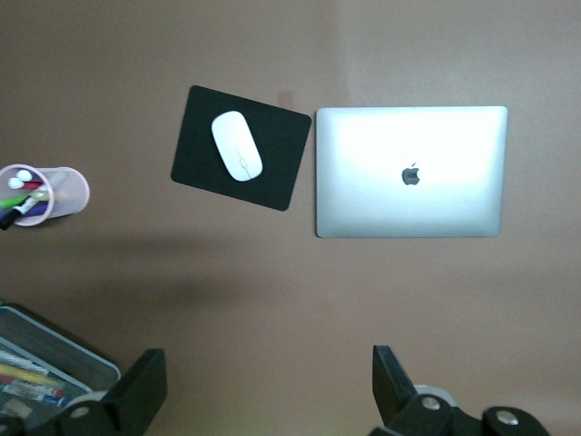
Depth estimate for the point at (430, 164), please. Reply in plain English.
The point at (430, 164) appears at a camera distance of 22.4 inches.

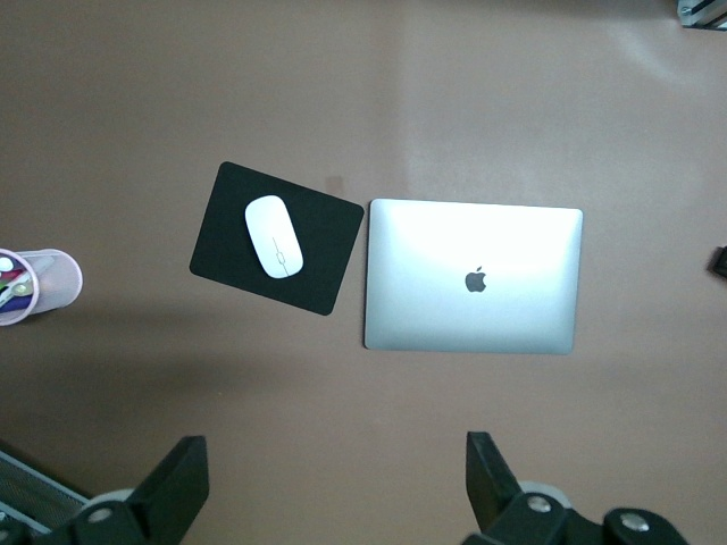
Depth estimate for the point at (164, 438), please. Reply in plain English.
The point at (164, 438) appears at a camera distance of 24.7 inches.

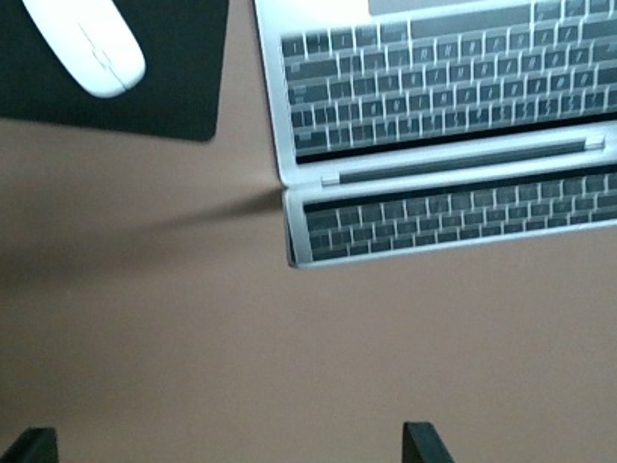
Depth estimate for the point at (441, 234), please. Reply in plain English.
The point at (441, 234) appears at a camera distance of 12.7 inches.

